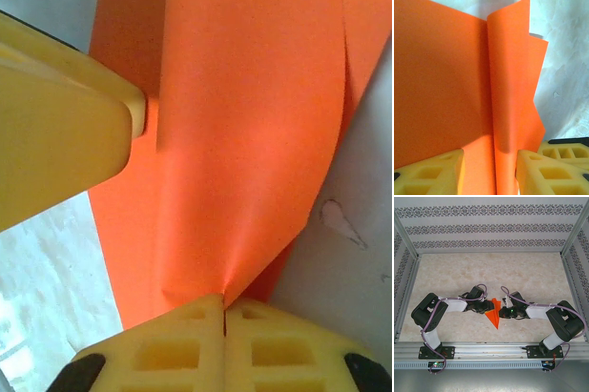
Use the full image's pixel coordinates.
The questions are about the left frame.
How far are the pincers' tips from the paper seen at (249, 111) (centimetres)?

It's 5.0cm.

